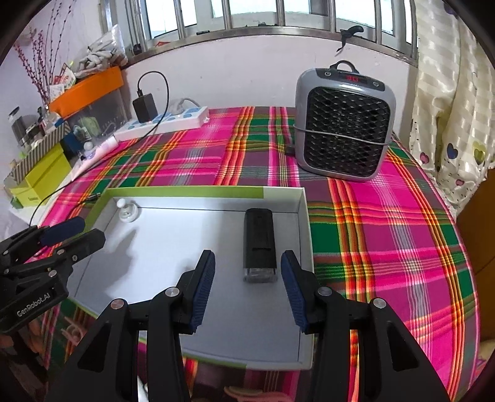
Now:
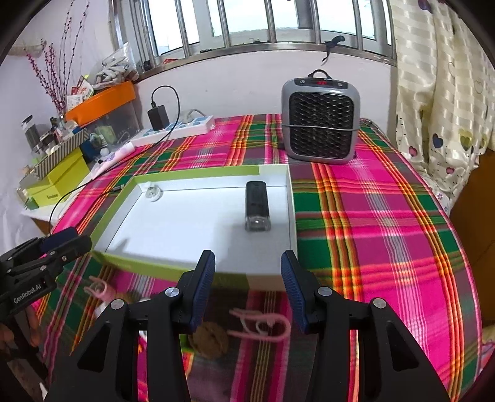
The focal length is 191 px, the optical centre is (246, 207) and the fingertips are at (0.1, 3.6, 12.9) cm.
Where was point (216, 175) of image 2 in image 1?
[208, 195]
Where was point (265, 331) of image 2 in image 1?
out of view
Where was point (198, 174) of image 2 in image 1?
[185, 192]
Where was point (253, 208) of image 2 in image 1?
[256, 255]
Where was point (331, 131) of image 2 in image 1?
[359, 143]
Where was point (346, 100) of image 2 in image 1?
[383, 105]
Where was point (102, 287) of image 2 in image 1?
[79, 333]
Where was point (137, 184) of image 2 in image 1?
[112, 197]
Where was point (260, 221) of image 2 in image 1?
[264, 274]
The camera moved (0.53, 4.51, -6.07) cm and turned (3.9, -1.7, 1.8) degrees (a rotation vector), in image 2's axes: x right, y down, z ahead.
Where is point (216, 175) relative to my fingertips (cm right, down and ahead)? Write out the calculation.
In image 1: (208, 195)
Lens distortion: small
Without the rotation = (208, 195) rotated by (-3.9, 1.7, -1.8) degrees = (214, 209)
Shift in y = 209 - 175 = 34 px
Pixels from centre = 209 - 207 = 2 px
Depth = (focal length × move down - pixels from centre × move ahead) / shift = (191 × 4.51 - 2 × (-6.07)) / 34 = (861.41 - (-12.14)) / 34 = 873.55 / 34 = 25.7 cm
Right of the camera = (x - centre x) × depth / focal length = (216 - 246) × 25.7 / 191 = -4.0 cm
Down from the camera = (y - centre y) × depth / focal length = (175 - 207) × 25.7 / 191 = -4.3 cm
From the fingertips = (right, down, depth) - fingertips = (-4.0, -4.3, 25.7) - (0.1, 3.6, 12.9) = (-4.1, -7.9, 12.8) cm
Would the fingertips close on that exact spot? no
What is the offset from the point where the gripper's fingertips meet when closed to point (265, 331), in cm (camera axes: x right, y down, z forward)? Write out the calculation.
In image 1: out of view, so can't triangulate
Estimated depth ≈ 11.9 cm
Right of the camera ≈ 1.4 cm
Down from the camera ≈ 9.2 cm
From the fingertips = (right, down, depth) - fingertips = (1.4, 9.2, 11.9) - (0.1, 3.6, 12.9) = (1.3, 5.6, -1.0) cm
Would the fingertips close on that exact spot? no
